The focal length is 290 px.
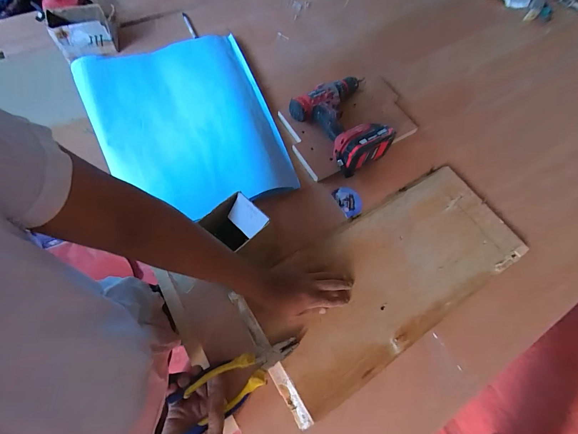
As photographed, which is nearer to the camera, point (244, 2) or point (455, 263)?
point (455, 263)

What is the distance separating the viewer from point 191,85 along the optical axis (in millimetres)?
817

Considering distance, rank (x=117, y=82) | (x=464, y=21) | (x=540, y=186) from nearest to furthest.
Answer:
(x=540, y=186), (x=117, y=82), (x=464, y=21)

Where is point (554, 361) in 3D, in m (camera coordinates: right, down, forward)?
(1.145, 0.624, 1.235)

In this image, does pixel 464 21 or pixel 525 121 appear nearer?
pixel 525 121

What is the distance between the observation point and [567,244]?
1.973ft

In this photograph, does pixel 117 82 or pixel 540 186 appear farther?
pixel 117 82

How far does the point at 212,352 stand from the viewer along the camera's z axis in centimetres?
50.4

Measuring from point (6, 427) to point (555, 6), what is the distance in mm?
1461

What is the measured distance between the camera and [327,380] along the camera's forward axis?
0.462 m

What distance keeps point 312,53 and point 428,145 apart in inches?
17.33

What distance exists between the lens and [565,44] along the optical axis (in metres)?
0.821

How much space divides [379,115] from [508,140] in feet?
1.053

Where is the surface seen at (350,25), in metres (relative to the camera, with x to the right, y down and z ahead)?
(0.186, -0.579, 0.865)

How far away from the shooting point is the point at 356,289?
1.741ft

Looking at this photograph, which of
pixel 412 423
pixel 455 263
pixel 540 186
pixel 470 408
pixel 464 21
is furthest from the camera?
pixel 470 408

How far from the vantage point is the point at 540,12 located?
878 mm

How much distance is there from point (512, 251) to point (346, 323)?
36.6cm

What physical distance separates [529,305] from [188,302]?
653 mm

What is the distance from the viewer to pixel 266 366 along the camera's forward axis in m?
0.462

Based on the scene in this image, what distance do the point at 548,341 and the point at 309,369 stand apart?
1.395 meters

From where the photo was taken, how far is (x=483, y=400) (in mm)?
1123

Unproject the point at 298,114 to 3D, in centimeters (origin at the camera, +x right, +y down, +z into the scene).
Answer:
(2.2, -23.3, 65.4)
